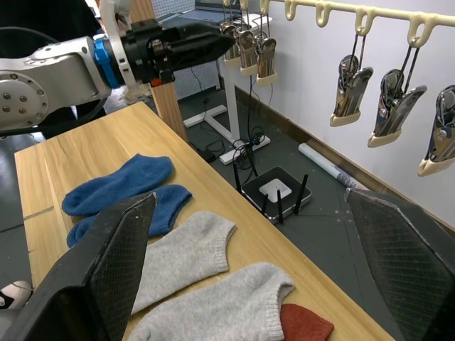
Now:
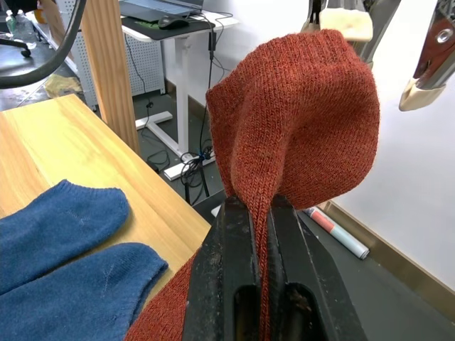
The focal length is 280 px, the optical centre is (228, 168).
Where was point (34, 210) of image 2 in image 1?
[123, 170]
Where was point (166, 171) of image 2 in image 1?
[221, 157]
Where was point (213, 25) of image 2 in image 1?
[250, 26]
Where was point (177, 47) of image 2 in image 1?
hidden
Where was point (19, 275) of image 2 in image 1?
[118, 199]
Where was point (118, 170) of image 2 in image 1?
[168, 147]
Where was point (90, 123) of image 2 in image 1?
[152, 120]
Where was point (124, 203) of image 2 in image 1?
[169, 164]
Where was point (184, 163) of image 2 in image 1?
[236, 149]
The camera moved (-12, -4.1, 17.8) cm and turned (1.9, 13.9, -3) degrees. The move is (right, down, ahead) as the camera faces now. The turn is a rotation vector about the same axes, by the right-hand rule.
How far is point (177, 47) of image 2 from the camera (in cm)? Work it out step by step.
Match in image 1: hidden, so can't triangulate
Estimated depth: about 105.8 cm
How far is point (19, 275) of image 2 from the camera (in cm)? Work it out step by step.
Match in image 1: (118, 199)
Lens distortion: small
With the camera's turn undone = (118, 199) rotated by (-1.9, -13.9, 3) degrees = (27, 205)
Shift in y = 205 - 275 = -70 px
Pixels from centre = 205 - 168 = 37 px
Depth = (focal length * move down - pixels from centre * move ahead) / shift = (280 * (-4.1) - 37 * 17.8) / (-70) = (-1148 - 658.6) / (-70) = -1806.6 / (-70) = 25.8 cm
